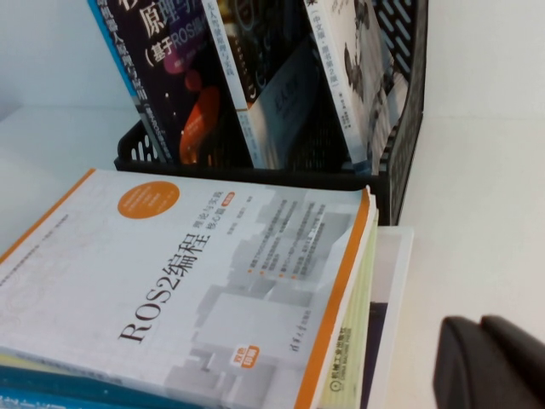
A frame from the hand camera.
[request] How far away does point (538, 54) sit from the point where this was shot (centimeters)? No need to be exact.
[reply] 54 centimeters
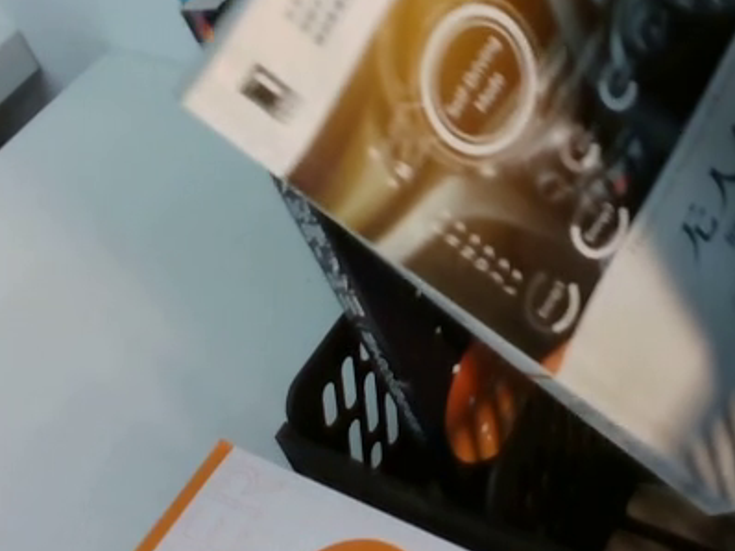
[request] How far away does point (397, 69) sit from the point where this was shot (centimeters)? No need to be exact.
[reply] 26 centimeters
